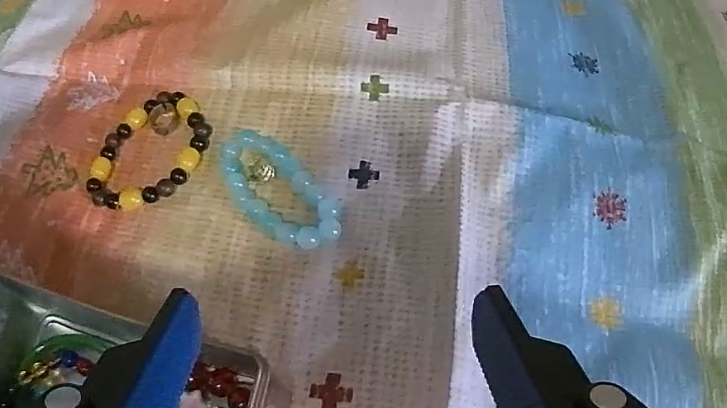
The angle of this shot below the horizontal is 62 degrees.
